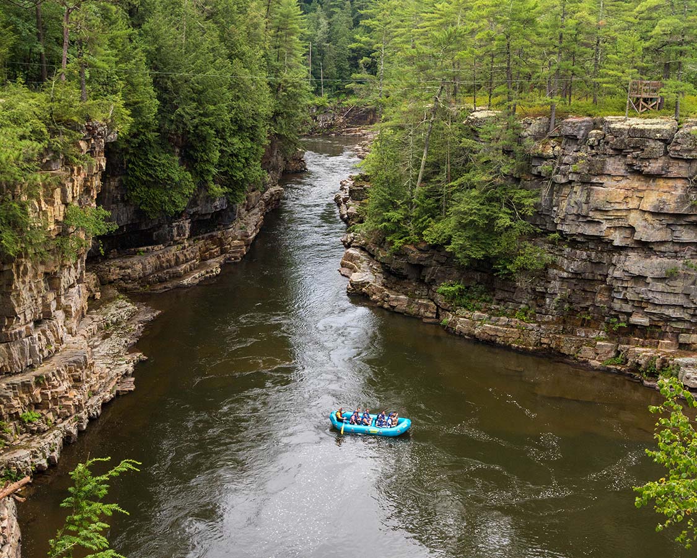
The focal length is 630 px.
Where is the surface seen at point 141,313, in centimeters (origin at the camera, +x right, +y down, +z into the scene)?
(-1281, 213, 3878)

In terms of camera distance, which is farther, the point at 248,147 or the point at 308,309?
the point at 248,147

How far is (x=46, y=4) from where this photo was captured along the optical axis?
3447 centimetres

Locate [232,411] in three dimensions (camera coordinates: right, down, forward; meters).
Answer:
(-5.44, 6.21, 29.42)

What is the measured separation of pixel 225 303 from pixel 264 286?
3.89 m

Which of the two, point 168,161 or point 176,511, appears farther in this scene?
point 168,161

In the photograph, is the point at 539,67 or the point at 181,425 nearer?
the point at 181,425

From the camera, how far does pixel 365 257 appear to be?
4712 cm

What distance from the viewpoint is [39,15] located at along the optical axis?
110ft

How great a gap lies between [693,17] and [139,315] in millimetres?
36838

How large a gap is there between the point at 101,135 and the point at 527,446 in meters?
25.7

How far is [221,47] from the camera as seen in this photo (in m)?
50.3

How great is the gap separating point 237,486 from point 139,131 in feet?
82.4

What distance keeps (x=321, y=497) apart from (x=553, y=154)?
2406cm

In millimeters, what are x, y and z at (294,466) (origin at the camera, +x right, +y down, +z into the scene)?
(-2238, 7781, 26000)

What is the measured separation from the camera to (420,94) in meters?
44.5

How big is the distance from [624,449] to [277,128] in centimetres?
4395

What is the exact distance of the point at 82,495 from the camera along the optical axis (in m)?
17.2

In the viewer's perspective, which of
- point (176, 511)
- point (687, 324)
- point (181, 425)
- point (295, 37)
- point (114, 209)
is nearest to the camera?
point (176, 511)

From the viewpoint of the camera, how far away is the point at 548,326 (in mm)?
36938

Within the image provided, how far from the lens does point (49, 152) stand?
88.3ft

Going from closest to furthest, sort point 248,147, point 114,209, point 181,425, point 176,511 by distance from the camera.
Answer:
1. point 176,511
2. point 181,425
3. point 114,209
4. point 248,147

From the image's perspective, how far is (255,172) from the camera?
5062 cm
